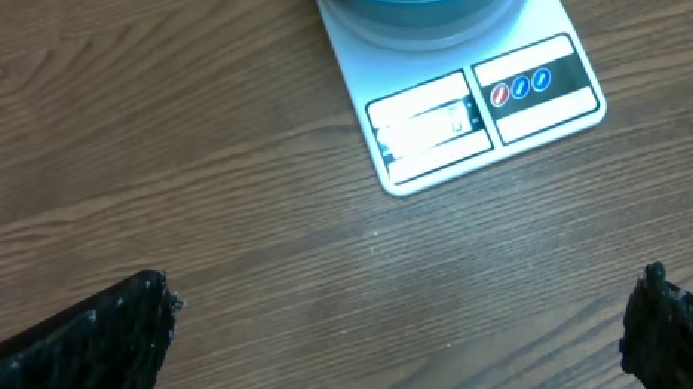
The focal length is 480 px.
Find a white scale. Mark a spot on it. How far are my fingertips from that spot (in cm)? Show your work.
Where the fingertips would meet: pixel (402, 299), depth ≈ 9.5 cm
White scale: pixel (472, 100), depth ≈ 30.8 cm
Ahead = object depth - fingertip depth = 30.8 - 9.5 = 21.3 cm
Right of the fingertips ≈ 4.3 cm
Down from the fingertips ≈ -5.2 cm
Total distance = sqrt(ahead^2 + right^2 + down^2) = sqrt(21.3^2 + 4.3^2 + (-5.2)^2) = 22.3 cm
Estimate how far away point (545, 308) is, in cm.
29.0
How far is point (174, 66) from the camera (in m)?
0.349
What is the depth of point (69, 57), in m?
0.357
